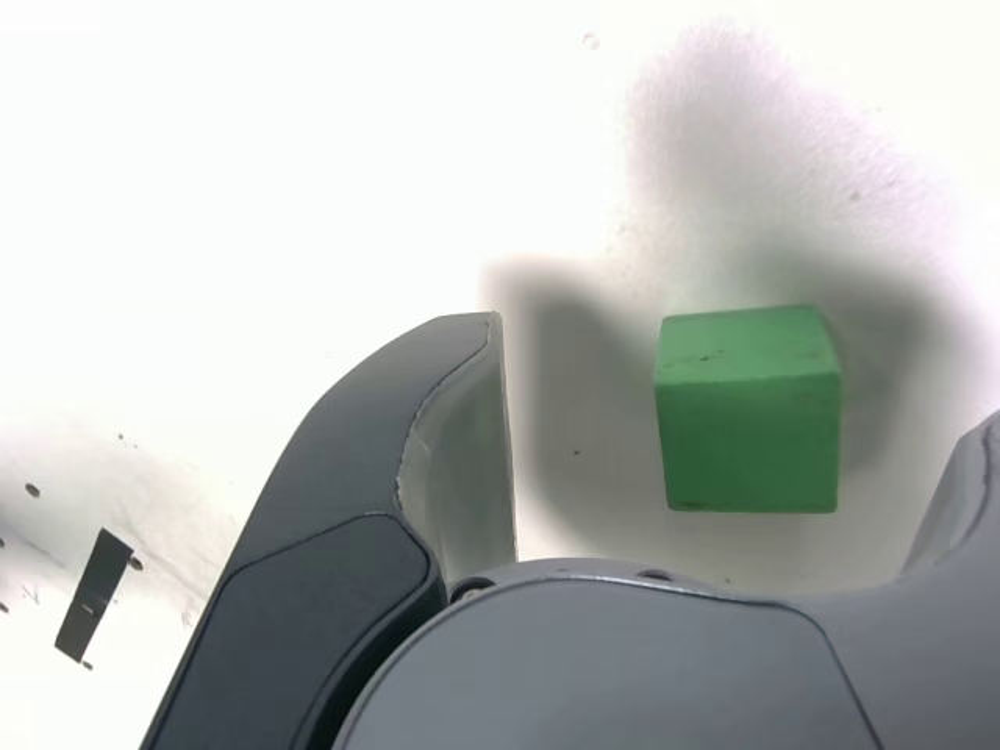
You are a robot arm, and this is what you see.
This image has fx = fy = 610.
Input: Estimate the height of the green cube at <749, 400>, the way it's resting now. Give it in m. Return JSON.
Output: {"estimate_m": 0.037}
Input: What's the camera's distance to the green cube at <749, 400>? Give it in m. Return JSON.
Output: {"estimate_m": 0.143}
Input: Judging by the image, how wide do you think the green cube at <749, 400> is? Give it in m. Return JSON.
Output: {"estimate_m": 0.041}
